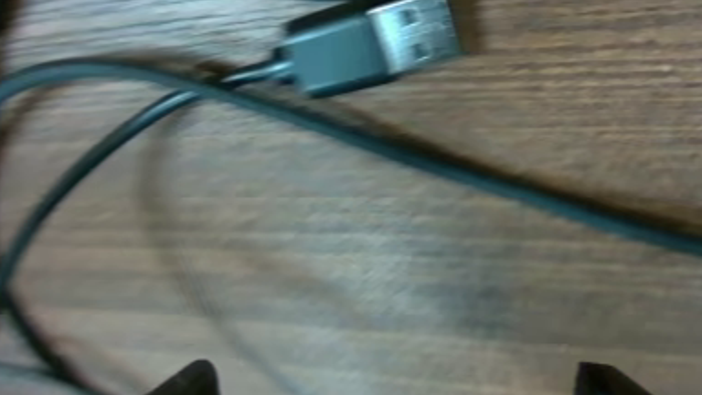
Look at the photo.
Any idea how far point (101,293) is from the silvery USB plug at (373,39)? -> The direct distance between point (101,293) and the silvery USB plug at (373,39) works out to 10.7 centimetres.
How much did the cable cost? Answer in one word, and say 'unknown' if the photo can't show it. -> Unknown
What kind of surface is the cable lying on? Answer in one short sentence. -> It is lying on a brownish-grey surface that looks like wood.
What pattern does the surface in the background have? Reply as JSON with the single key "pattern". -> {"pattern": "streaky wood grain"}
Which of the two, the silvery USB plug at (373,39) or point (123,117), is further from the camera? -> Checking the silvery USB plug at (373,39) against point (123,117), the farther from the camera turns out to be point (123,117).
